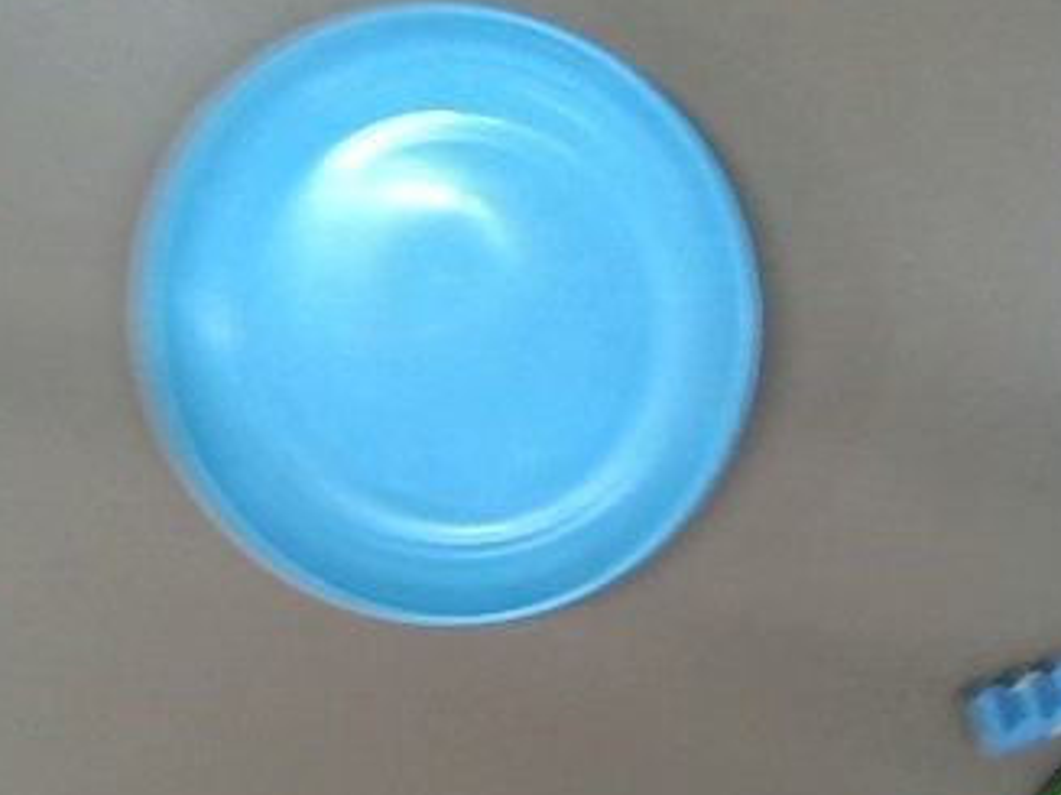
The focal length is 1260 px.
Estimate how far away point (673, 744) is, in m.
0.45
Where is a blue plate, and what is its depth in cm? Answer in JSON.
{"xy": [442, 293], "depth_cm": 41.7}
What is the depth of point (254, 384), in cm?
42.9
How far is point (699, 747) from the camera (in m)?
0.45
